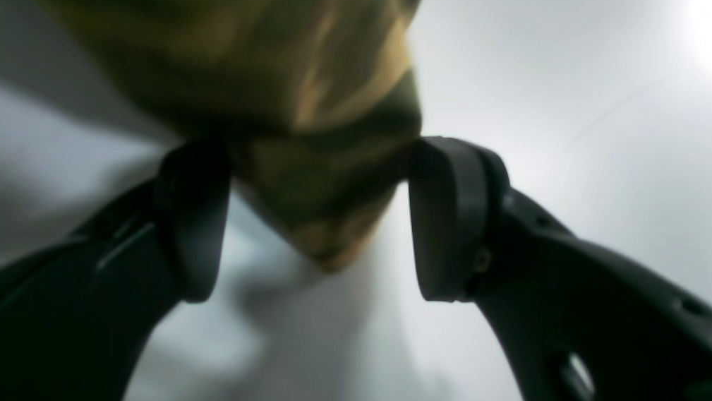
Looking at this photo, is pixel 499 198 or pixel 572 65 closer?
pixel 499 198

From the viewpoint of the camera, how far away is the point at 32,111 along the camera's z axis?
0.109 meters

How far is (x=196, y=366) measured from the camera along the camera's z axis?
107mm

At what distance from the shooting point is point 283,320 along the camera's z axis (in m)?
0.116

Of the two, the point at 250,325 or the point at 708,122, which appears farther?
the point at 708,122

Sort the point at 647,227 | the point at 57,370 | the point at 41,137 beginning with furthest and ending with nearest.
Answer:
the point at 647,227
the point at 41,137
the point at 57,370

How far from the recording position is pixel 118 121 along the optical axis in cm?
11.5

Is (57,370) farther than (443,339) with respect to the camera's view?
No

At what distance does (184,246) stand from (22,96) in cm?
8.3

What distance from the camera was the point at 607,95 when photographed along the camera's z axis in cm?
17.4

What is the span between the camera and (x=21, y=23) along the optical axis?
0.115 metres

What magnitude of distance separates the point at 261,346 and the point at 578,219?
0.130m

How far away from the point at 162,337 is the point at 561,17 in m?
0.200

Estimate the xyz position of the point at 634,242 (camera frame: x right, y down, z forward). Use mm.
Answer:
(112, 17, 163)

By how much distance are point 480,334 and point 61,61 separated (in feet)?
0.535

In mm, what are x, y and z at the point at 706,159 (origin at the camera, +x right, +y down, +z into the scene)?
(156, -18, 180)

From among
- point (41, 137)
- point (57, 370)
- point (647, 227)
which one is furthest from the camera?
point (647, 227)

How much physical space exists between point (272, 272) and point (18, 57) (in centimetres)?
10.6

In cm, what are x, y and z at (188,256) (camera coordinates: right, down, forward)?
(-3.8, 1.3, 8.4)

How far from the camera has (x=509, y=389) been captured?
0.129m

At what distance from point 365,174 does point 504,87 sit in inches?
3.23

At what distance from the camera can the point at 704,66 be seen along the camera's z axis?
18.8 centimetres

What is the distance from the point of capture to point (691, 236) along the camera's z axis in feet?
0.559
